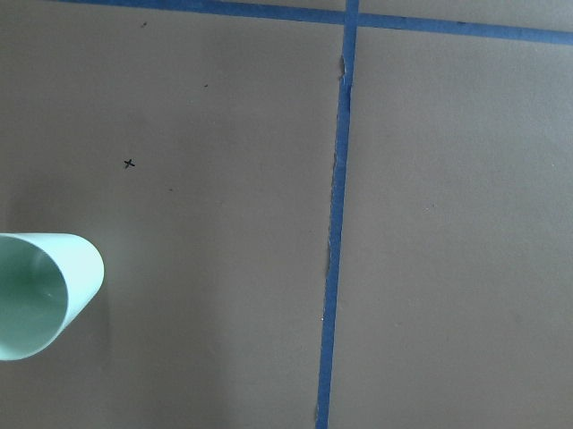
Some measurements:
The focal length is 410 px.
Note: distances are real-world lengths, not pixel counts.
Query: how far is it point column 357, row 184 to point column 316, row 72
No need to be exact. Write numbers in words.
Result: nine centimetres
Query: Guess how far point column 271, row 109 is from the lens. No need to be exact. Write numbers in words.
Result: thirty-three centimetres
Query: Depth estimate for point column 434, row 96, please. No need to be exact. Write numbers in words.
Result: thirty-three centimetres
